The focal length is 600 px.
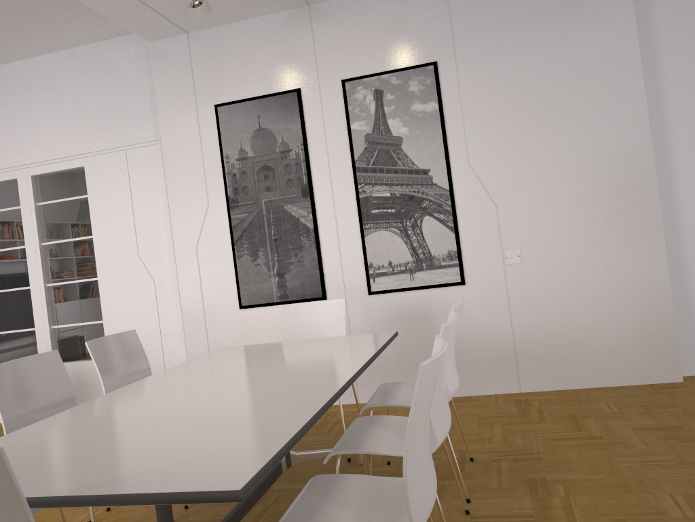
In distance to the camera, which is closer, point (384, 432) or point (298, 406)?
point (298, 406)

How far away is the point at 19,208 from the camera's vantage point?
593cm

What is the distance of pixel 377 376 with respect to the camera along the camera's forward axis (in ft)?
16.2

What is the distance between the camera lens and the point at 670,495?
2651 millimetres

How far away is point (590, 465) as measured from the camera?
3.09 meters

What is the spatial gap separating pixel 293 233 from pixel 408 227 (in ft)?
3.18

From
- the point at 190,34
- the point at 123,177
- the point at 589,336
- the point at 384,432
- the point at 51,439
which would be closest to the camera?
the point at 51,439

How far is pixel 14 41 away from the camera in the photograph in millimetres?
5400

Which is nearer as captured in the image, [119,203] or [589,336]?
[589,336]

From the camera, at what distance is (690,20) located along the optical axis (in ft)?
14.7

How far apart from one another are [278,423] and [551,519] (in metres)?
1.40

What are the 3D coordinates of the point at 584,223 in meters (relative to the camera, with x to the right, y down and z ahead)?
(1.79, -0.18, 4.54)

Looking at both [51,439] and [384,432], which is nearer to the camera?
[51,439]

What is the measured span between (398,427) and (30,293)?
4.75 m

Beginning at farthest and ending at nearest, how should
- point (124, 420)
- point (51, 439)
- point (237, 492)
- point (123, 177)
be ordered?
1. point (123, 177)
2. point (124, 420)
3. point (51, 439)
4. point (237, 492)

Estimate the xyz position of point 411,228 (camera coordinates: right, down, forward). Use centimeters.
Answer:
(51, -16, 482)

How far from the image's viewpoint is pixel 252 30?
5.12 m

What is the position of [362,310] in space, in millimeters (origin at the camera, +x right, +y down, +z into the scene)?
(126, 508, 4945)

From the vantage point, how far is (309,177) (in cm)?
502

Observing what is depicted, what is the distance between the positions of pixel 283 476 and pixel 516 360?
2.11 m

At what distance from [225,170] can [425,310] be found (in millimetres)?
2068

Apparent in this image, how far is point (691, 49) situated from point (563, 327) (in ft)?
7.49

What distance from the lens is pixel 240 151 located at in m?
5.15
